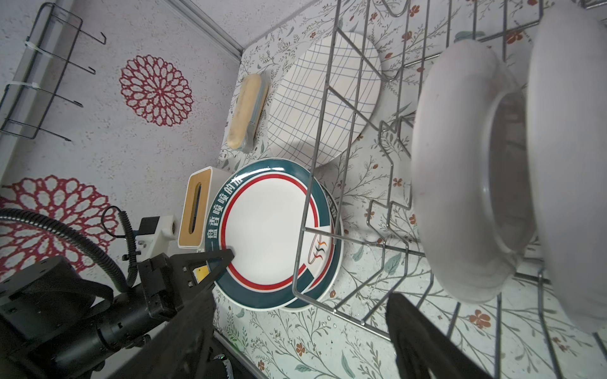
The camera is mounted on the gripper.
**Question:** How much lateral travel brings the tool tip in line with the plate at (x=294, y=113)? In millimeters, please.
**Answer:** left: 10 mm

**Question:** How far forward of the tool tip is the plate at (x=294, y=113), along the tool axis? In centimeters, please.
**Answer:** ~39.3 cm

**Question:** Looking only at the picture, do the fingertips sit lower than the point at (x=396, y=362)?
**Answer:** no

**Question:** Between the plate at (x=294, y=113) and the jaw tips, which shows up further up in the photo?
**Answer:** the plate at (x=294, y=113)

